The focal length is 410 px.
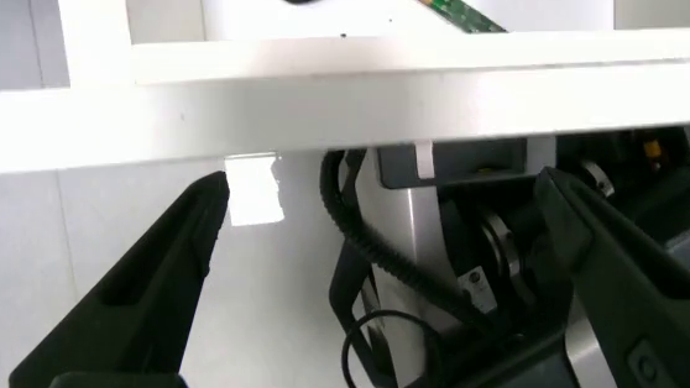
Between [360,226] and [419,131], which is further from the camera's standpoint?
[360,226]

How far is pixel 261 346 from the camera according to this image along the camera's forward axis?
24.94 inches

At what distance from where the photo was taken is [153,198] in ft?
1.834

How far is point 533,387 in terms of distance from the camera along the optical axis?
8.72 inches

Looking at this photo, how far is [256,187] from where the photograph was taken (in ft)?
1.907

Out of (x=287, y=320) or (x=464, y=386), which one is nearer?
(x=464, y=386)

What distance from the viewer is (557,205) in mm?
114

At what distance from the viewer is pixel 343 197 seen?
470 mm

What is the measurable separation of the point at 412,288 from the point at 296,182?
0.835 feet

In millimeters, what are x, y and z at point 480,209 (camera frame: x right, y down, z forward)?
(163, 19, 480)

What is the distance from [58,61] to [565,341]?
0.640 m

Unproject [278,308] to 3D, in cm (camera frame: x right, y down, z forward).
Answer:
(-10.4, 17.9, 62.5)

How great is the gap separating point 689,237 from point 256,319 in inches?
21.39

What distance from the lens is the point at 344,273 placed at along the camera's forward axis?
0.453m

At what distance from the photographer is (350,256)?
448 millimetres

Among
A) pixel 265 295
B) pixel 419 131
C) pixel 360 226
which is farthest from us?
pixel 265 295

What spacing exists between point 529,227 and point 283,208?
332mm

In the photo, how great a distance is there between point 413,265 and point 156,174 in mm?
376

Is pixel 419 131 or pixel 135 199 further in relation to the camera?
pixel 135 199

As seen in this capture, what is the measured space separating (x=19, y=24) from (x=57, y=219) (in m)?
0.249

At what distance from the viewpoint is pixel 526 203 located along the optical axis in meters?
0.473

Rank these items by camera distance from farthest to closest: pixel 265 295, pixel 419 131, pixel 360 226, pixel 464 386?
1. pixel 265 295
2. pixel 360 226
3. pixel 464 386
4. pixel 419 131

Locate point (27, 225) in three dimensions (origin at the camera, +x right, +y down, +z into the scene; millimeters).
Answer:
(-422, 42, 541)
